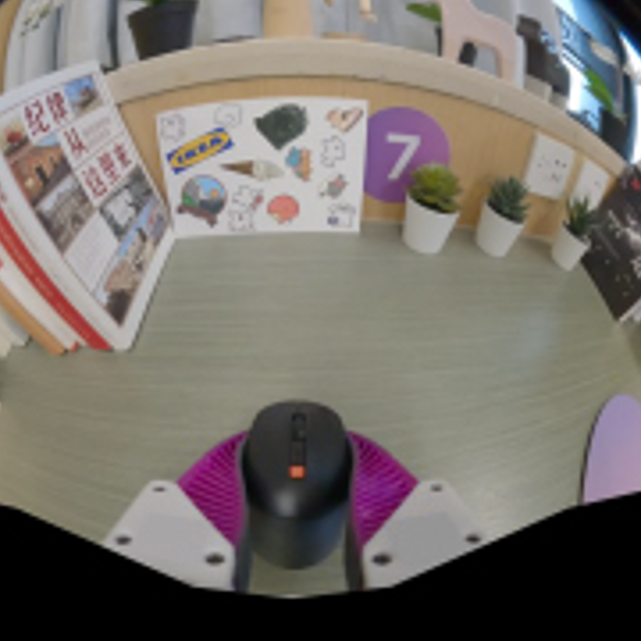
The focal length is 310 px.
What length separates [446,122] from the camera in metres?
0.263

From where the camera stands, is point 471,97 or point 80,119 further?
point 471,97

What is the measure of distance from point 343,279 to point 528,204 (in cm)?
25.0

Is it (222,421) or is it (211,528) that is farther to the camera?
(222,421)

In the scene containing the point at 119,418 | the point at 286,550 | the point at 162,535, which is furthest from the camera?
the point at 119,418

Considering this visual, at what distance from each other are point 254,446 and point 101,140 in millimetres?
279

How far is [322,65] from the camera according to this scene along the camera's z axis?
21.4 centimetres

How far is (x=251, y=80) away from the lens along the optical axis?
0.220 meters

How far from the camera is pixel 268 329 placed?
257mm

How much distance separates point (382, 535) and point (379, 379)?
16.6 centimetres

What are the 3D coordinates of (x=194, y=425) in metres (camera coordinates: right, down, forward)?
(-0.089, 0.076, 0.201)

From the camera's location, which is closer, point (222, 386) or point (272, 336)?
point (222, 386)

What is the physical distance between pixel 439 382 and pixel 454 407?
0.024 meters

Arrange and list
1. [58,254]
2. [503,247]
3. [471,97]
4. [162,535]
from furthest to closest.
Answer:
1. [503,247]
2. [471,97]
3. [58,254]
4. [162,535]

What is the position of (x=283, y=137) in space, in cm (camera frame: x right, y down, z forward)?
(-3.3, -17.8, 26.5)

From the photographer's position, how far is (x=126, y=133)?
22.6 cm

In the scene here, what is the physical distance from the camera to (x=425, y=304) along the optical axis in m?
0.285

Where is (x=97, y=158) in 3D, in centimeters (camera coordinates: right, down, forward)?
(-18.8, -14.1, 18.9)

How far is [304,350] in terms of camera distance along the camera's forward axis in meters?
0.247

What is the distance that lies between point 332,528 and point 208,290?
234 millimetres

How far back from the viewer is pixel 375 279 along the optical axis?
0.988 feet

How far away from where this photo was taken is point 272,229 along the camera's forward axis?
334 mm

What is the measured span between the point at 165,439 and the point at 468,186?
406mm
